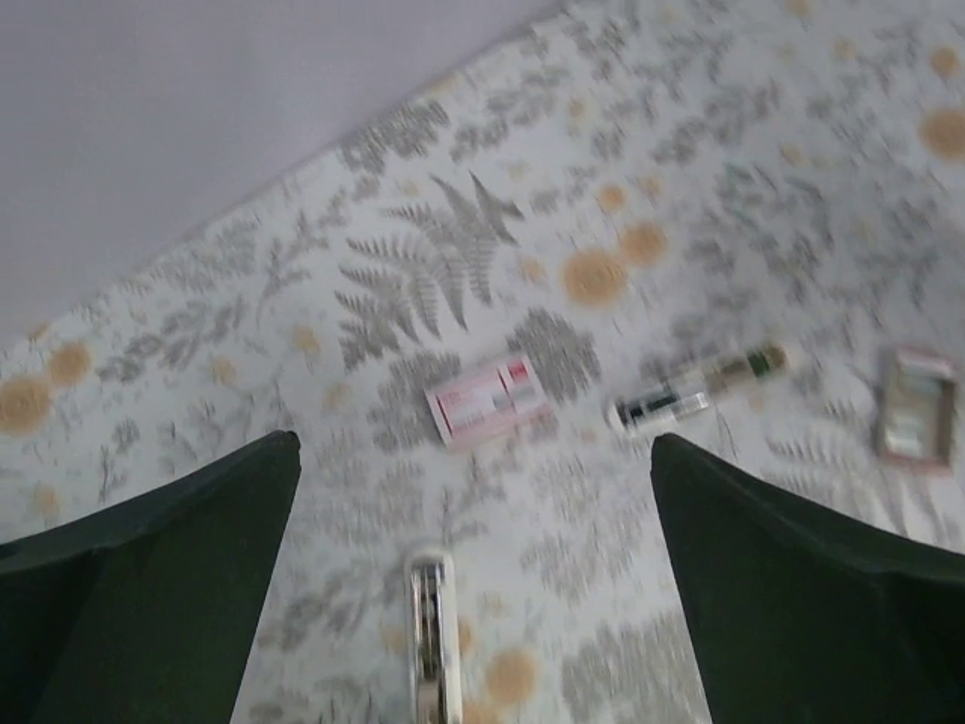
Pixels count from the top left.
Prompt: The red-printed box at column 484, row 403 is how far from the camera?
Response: 36.0 cm

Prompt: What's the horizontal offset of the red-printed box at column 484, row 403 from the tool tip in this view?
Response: Right 0.4 cm

